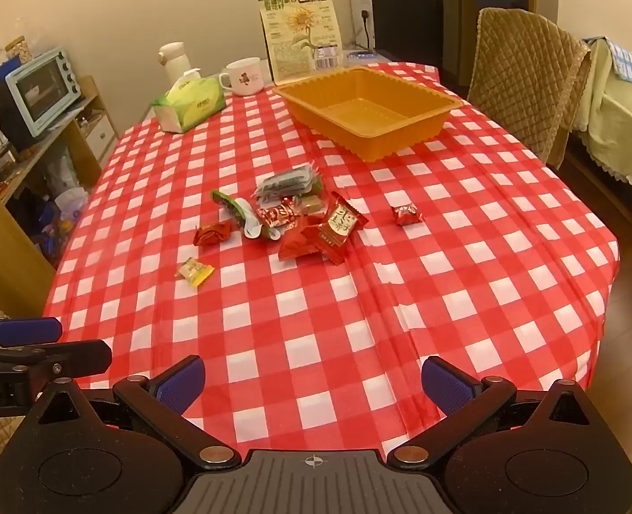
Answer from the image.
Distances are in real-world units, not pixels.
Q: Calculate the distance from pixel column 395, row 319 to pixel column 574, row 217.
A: 31.8 centimetres
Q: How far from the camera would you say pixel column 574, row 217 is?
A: 35.8 centimetres
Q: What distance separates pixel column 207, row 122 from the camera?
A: 66.5 centimetres
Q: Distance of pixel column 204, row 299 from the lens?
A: 34.1 centimetres
